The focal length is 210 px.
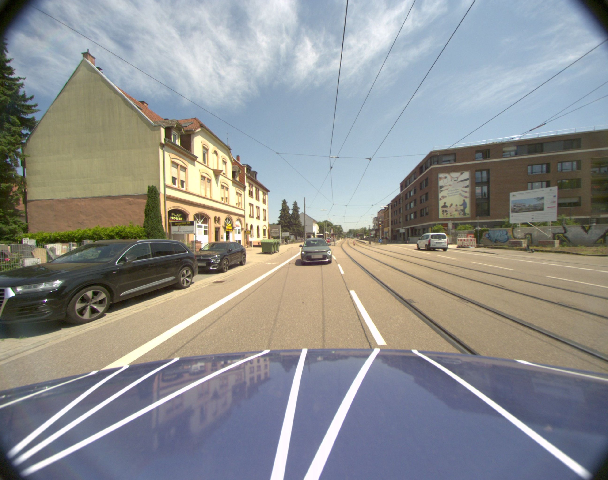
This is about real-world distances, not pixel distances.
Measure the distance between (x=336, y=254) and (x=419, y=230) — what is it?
127 feet

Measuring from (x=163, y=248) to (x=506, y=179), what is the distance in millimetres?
50508

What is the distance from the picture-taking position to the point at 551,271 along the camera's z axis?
29.4 ft

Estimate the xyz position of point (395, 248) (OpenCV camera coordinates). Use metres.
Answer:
(10.34, 0.69, 24.36)

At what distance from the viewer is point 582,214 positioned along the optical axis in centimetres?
3414

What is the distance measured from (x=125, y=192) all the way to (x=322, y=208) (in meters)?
43.0

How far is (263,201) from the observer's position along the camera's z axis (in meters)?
40.9

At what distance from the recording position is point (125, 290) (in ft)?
16.9

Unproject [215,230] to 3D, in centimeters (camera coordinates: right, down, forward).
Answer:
(-1028, -141, 2452)

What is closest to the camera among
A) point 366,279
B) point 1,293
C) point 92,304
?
point 1,293

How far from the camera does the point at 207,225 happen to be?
75.6ft

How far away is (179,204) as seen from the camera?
1844 cm

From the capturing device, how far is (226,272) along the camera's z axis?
1096 cm

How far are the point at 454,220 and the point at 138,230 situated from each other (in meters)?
46.1

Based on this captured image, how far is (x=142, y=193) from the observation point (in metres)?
16.6

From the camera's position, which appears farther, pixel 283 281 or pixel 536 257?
pixel 536 257

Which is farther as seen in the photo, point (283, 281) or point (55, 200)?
point (55, 200)

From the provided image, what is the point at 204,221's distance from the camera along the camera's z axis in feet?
74.4

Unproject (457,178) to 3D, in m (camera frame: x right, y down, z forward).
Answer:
(27.67, -11.55, 38.88)

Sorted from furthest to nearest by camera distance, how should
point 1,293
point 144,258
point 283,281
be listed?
point 283,281, point 144,258, point 1,293

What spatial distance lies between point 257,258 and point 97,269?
13754 millimetres

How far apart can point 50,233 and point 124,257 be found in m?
20.9

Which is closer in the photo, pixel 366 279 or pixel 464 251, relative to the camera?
pixel 366 279
